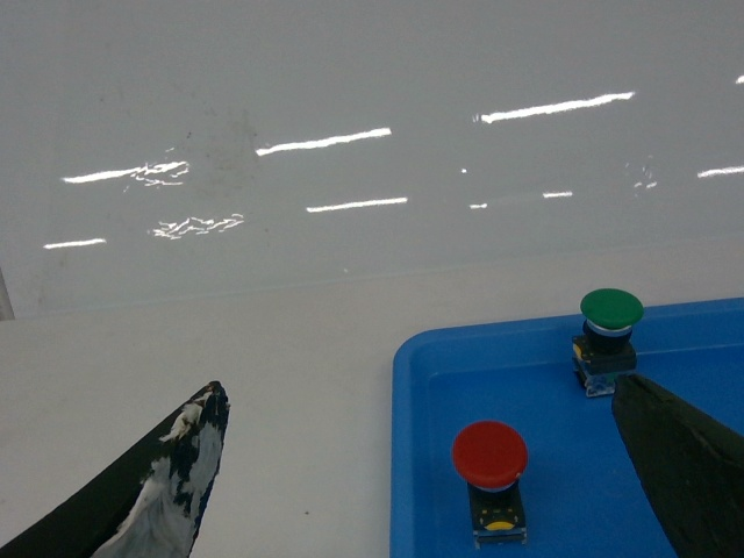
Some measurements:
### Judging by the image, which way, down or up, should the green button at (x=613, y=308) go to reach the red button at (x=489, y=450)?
Down

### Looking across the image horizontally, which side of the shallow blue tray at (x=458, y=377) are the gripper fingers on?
Left

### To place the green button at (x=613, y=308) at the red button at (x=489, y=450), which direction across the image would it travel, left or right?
Left

